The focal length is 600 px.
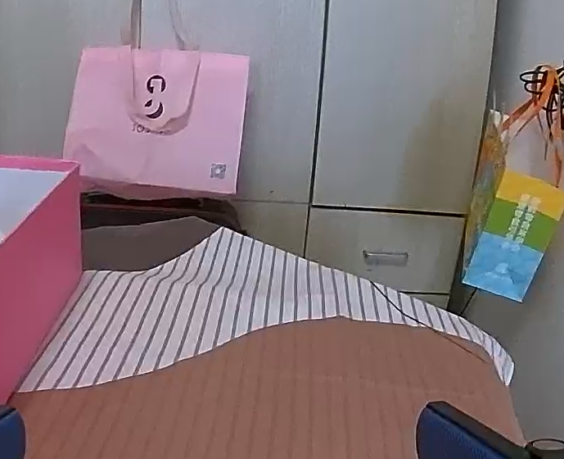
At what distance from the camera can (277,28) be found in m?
1.124

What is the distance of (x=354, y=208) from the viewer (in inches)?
50.01

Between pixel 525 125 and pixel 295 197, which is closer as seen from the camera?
pixel 525 125

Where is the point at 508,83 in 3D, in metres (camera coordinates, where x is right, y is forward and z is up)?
(0.459, 1.151, 0.296)

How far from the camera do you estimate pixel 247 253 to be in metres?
0.664

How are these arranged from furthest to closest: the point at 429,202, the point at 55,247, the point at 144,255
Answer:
the point at 429,202
the point at 144,255
the point at 55,247

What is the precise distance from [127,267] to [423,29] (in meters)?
0.814

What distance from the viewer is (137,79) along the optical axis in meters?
1.058

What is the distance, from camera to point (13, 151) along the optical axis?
1.162 m

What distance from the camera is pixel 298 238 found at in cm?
128.5

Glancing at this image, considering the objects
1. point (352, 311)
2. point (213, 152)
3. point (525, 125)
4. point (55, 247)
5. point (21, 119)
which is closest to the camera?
point (55, 247)

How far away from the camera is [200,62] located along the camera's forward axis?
3.481 feet

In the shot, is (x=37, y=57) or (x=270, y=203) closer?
(x=37, y=57)

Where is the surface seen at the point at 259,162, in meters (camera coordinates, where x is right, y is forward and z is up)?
(-0.043, 1.218, 0.133)

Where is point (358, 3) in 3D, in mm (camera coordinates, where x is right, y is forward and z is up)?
(152, 1117, 433)

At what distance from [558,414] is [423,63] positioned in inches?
27.84

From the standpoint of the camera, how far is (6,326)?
359 mm

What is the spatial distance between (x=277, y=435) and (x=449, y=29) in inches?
39.03

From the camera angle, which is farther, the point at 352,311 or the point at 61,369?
the point at 352,311

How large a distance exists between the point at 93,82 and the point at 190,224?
477 millimetres

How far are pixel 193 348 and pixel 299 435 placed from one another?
0.398 ft

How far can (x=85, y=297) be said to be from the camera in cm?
51.4

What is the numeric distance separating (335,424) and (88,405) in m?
0.166
